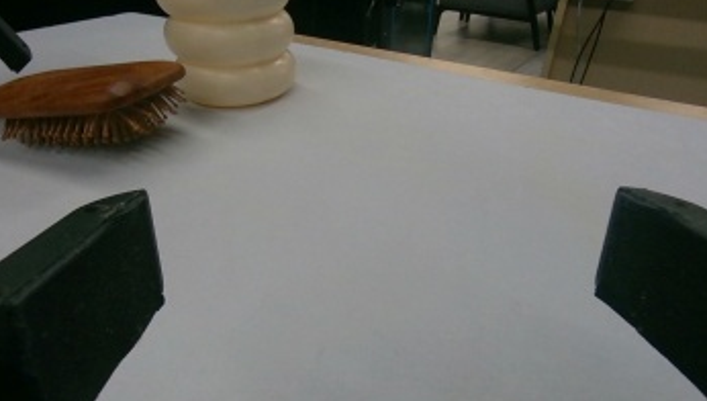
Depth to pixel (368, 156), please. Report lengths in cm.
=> 29.2
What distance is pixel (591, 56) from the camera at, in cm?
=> 139.5
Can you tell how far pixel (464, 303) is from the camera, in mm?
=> 183
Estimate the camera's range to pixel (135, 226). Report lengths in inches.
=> 3.1
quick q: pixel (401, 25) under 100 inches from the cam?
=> Yes
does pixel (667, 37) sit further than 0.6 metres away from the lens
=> Yes
